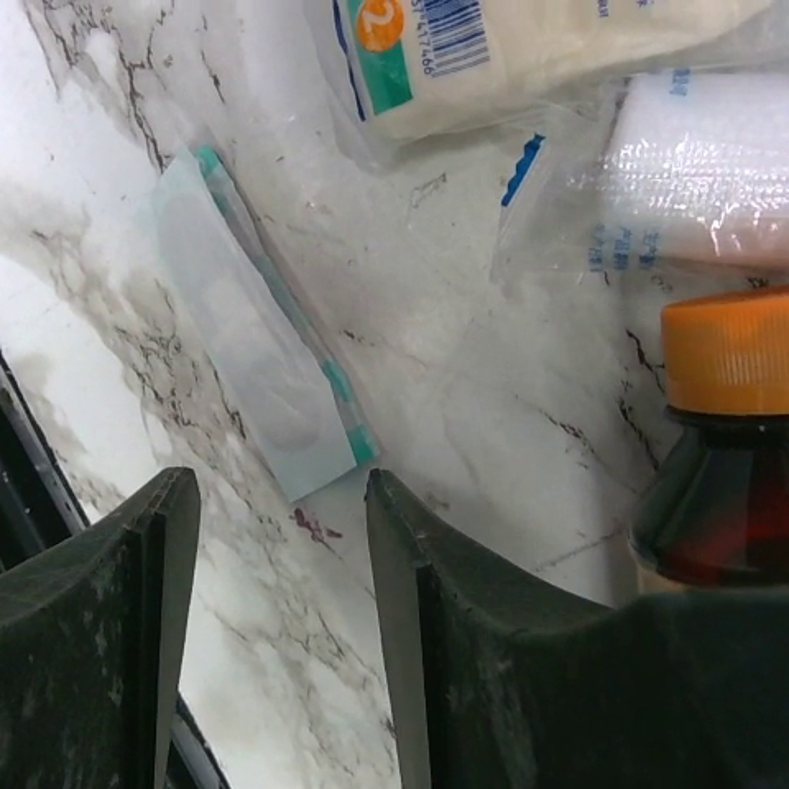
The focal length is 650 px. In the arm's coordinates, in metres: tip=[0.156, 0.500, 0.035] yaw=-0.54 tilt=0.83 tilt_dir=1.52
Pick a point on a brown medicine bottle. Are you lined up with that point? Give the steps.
Brown medicine bottle: at (732, 510)
Going straight down, the gripper lands at: (312, 466)
Offset right in the image ≈ 0.086 m
Offset up in the image ≈ 0.012 m, ignoring height (the point only appears below the landing spot because of the viewpoint)
Image right, in the arm's axes = (cos(yaw), sin(yaw)) = (cos(-0.54), sin(-0.54)) = (0.858, -0.514)
Image up, in the arm's axes = (-sin(yaw), cos(yaw)) = (0.514, 0.858)
Move = offset right × image right + offset up × image up = 0.086 × (0.858, -0.514) + 0.012 × (0.514, 0.858) = (0.080, -0.034) m
Goal = tip + move = (0.156, 0.500) + (0.080, -0.034) = (0.236, 0.466) m
Length of the move = √(0.080² + (-0.034)²) = 0.087 m
Lined up (within 0.02 m)? 0.087 ≥ 0.02, so no
